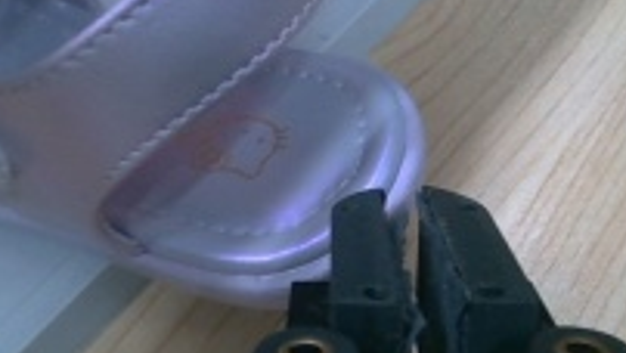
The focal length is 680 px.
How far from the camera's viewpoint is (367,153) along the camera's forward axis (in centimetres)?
11.5

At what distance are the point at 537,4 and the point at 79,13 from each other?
11.7cm

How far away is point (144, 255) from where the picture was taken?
0.422 ft

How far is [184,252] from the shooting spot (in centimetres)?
11.1

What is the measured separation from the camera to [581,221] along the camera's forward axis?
13.2cm

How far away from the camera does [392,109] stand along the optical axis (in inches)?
4.70

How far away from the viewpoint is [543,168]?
14.1 cm

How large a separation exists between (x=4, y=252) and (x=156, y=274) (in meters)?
0.04

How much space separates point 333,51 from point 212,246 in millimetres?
71

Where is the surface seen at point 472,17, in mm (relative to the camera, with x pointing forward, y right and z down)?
(170, 40, -40)

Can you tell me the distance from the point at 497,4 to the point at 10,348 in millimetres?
136

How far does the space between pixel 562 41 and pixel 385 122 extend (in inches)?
2.59

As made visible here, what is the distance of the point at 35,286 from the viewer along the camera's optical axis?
14.0 centimetres

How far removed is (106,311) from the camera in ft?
0.46

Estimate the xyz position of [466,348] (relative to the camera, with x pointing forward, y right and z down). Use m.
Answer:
(0.074, 0.017, 0.019)

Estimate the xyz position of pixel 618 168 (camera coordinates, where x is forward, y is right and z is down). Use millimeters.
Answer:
(137, 63, -2)

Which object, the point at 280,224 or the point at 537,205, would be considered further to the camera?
the point at 537,205

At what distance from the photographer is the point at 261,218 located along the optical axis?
112 mm
